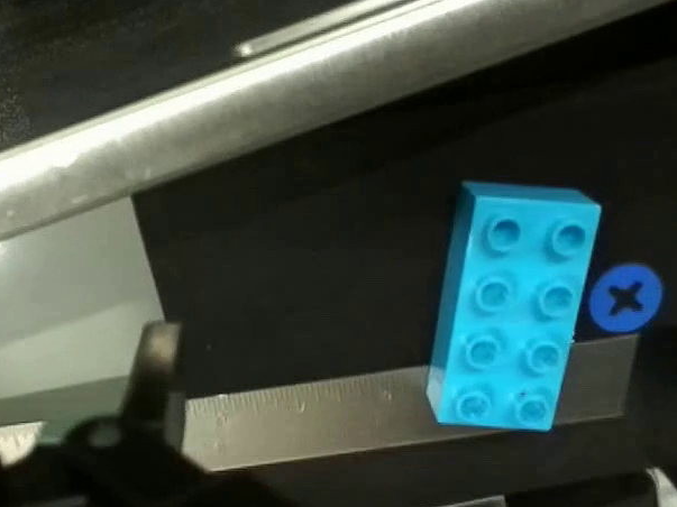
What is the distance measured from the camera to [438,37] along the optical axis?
0.757 feet

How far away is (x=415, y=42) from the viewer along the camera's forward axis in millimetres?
230

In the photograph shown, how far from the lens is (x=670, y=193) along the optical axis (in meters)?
0.262

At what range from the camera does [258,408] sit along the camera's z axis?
0.262m

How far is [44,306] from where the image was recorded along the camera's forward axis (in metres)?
0.267

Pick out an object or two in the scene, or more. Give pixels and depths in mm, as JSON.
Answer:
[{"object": "steel ruler", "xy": [313, 417], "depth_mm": 263}]

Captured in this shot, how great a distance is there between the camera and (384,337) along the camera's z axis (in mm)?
263

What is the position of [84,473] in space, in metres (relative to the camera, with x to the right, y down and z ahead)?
(-0.033, 0.028, 0.102)

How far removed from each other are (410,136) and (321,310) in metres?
0.059

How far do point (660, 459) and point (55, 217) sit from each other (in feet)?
0.523

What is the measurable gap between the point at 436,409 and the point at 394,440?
0.058ft

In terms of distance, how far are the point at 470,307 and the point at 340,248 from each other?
43mm

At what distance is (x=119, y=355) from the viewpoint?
273 mm

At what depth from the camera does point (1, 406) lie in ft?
0.897

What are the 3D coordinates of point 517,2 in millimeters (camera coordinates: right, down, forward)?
(47, -67, 231)
